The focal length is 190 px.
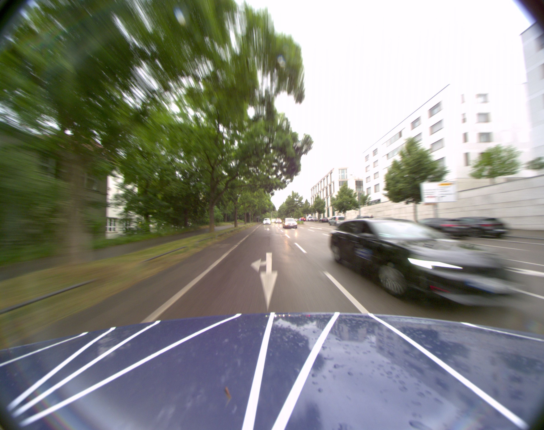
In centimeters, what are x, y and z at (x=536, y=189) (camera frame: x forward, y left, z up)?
(1554, -2140, 226)

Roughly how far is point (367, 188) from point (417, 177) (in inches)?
1258

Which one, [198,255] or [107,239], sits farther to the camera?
[107,239]

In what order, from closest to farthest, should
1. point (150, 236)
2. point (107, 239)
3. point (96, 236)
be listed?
1. point (107, 239)
2. point (150, 236)
3. point (96, 236)

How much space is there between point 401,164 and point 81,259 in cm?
2586

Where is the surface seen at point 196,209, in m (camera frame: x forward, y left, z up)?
(26.38, 10.58, 1.01)

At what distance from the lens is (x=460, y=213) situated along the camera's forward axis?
21.7 meters

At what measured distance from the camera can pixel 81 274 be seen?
4.37 m

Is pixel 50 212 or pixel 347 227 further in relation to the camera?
pixel 50 212

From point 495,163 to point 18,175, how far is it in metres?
46.7

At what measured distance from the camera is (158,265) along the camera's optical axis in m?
6.31

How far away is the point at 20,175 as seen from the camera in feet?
25.0

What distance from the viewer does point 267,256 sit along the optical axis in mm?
7992

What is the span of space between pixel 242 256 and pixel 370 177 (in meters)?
51.6

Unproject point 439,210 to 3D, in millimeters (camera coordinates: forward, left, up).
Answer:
(24434, -21252, 800)

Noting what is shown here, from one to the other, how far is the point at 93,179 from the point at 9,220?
16.1 metres

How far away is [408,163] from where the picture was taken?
761 inches

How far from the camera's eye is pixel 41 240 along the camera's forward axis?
8.04 m

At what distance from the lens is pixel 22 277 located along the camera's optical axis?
5.34m

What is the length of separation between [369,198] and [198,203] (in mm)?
37325

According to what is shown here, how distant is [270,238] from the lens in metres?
14.5

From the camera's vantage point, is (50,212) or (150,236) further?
(150,236)

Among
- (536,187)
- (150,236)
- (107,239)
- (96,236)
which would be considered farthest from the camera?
(96,236)
